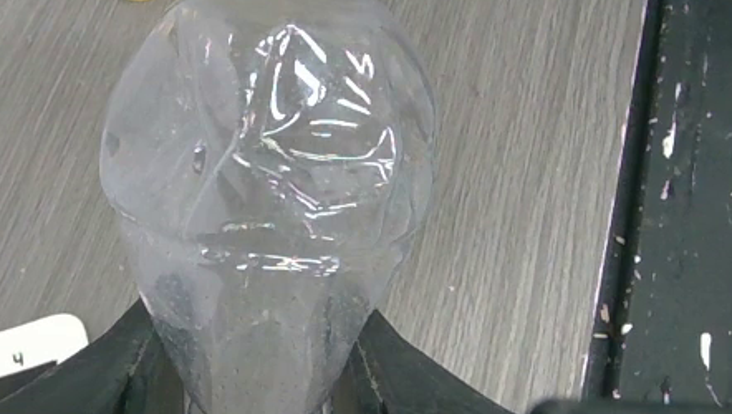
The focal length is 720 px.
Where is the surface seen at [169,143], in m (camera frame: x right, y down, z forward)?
(-0.028, -0.009, 0.098)

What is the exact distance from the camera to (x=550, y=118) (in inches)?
13.70

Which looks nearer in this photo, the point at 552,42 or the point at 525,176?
the point at 525,176

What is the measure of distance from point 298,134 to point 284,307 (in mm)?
23

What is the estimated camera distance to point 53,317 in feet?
1.011

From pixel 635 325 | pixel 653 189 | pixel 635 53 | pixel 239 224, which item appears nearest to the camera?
pixel 239 224

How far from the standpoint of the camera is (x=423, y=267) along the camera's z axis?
318 mm

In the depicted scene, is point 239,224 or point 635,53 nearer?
point 239,224

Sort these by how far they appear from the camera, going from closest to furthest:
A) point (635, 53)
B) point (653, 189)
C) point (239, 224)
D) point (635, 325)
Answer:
point (239, 224) < point (635, 325) < point (653, 189) < point (635, 53)

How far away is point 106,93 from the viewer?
0.361 meters

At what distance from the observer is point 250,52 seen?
0.097 m

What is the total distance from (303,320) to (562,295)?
9.24 inches

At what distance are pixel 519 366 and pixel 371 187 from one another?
0.221 meters

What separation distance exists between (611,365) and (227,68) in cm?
24.8

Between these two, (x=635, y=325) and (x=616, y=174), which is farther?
(x=616, y=174)

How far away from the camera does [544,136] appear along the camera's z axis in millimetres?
344

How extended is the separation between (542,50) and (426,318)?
0.148 meters

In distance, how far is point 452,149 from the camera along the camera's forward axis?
0.342 m

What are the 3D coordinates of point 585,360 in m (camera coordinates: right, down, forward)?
(0.086, 0.061, 0.301)

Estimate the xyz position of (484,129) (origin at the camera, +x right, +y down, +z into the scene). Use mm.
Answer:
(54, -36, 346)

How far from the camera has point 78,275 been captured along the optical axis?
31.9 cm

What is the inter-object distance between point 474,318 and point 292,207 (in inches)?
8.87

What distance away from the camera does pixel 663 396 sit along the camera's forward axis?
0.294 m
